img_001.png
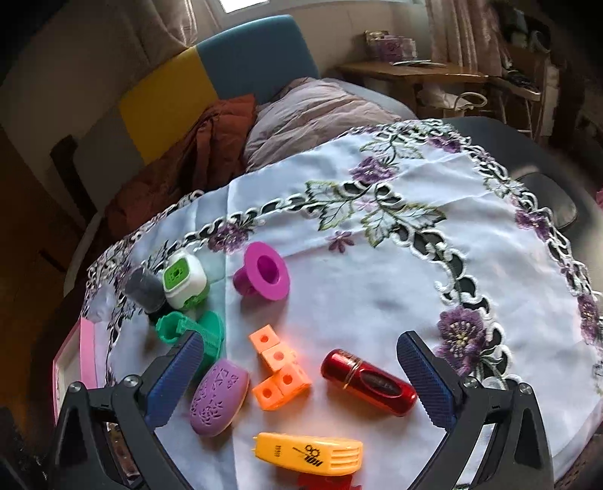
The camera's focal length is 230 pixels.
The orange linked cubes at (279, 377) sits one hundred fifty-two millimetres from the camera.
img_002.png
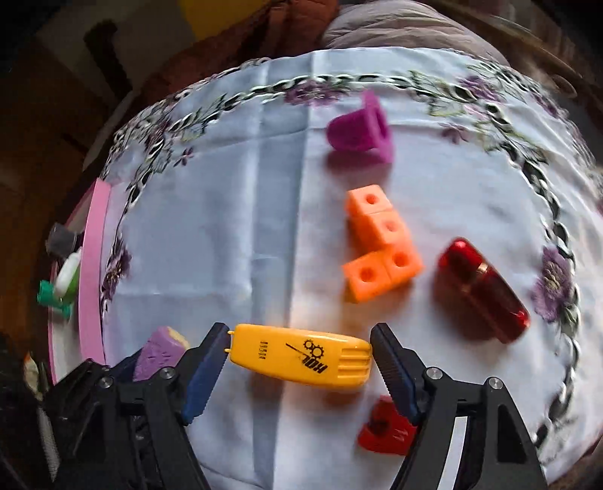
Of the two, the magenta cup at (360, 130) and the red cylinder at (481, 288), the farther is the magenta cup.
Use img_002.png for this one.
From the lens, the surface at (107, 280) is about one hundred eighty-five millimetres away.
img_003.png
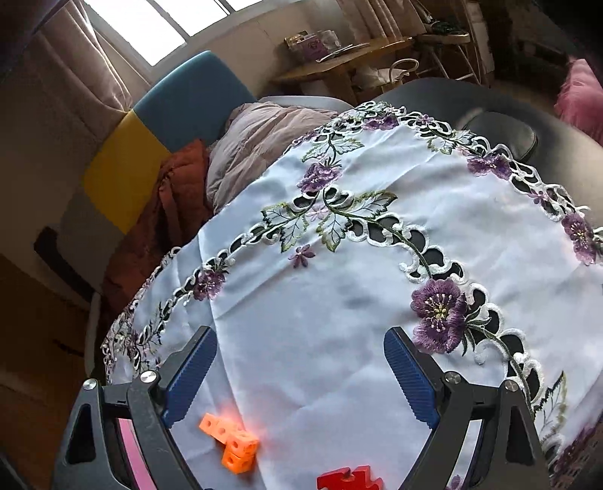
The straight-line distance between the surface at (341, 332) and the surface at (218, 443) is one hundred seventy-two millimetres.
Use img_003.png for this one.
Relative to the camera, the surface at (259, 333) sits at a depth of two hundred twenty-one millimetres.
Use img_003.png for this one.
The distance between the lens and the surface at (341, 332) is one hundred eighty-three millimetres.
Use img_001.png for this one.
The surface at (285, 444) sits one hundred fourteen millimetres from the camera.
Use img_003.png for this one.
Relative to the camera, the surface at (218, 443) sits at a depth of one hundred seventy-two millimetres.
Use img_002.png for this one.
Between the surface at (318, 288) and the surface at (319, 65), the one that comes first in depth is the surface at (318, 288).
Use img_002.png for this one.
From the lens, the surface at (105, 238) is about two hundred fifteen millimetres away.
